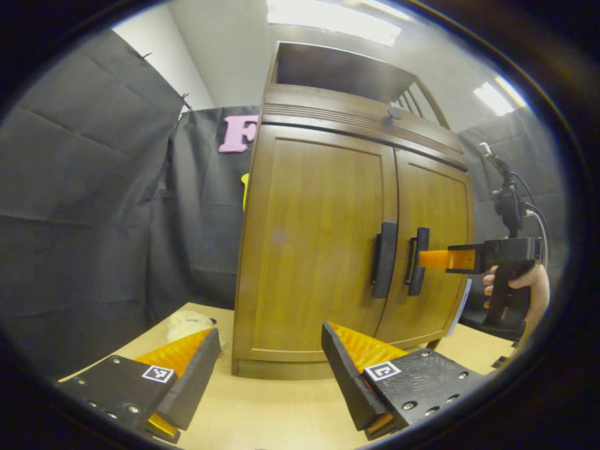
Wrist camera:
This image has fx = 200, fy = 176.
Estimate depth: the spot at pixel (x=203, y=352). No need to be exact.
9cm.
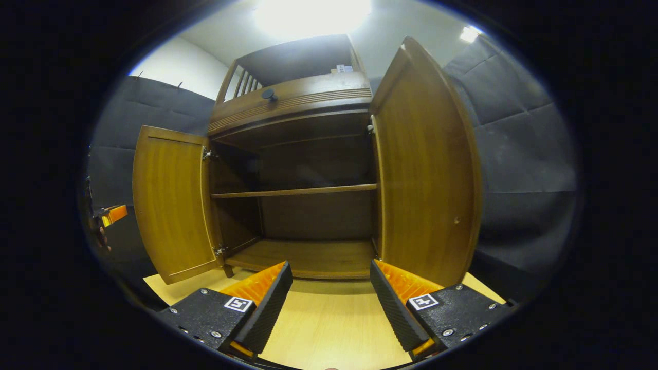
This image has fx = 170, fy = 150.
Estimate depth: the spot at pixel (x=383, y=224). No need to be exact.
39cm.
